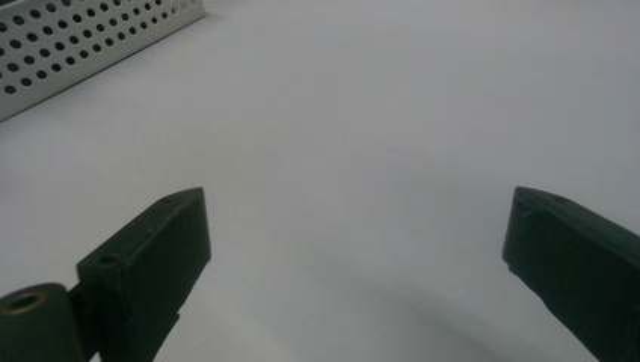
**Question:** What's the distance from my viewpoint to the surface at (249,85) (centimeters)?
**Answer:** 28.9

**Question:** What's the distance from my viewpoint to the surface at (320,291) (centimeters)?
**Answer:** 14.5

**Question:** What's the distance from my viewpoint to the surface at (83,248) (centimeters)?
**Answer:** 18.7

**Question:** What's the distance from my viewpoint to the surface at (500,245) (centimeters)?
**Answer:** 14.5

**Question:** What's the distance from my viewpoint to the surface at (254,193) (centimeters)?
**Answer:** 19.4

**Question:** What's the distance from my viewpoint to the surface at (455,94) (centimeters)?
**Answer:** 22.8

